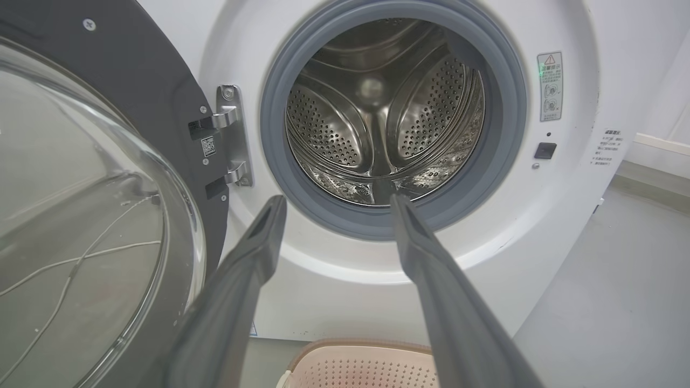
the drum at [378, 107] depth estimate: 71.3 centimetres
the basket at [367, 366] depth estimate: 47.8 centimetres
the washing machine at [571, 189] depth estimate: 35.3 centimetres
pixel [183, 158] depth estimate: 27.6 centimetres
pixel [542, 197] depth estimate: 37.9 centimetres
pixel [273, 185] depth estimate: 40.0 centimetres
